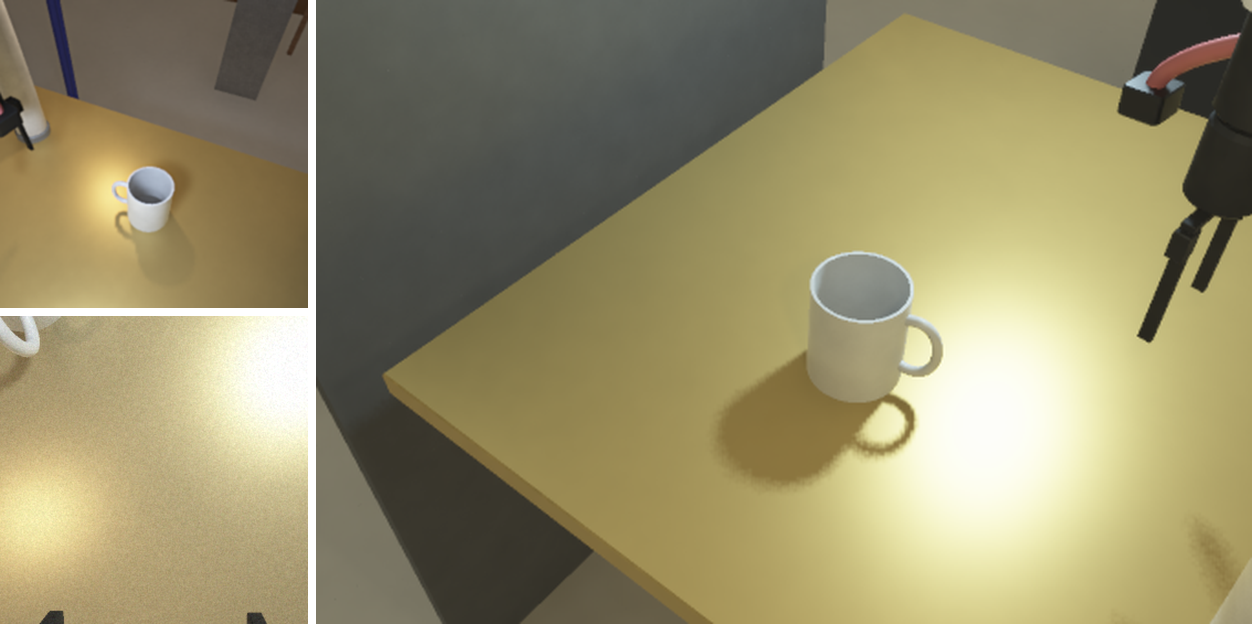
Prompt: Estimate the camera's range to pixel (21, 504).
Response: About 29.8 cm

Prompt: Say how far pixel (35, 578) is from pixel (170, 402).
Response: About 19.4 cm

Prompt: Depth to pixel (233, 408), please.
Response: About 27.2 cm

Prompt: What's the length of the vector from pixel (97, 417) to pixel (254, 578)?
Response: About 19.1 cm

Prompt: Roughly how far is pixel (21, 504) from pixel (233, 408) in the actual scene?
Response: About 20.0 cm

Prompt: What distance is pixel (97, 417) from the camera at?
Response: About 28.5 cm

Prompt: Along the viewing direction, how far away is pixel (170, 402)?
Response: About 27.7 cm

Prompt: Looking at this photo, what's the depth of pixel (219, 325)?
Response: About 26.8 cm

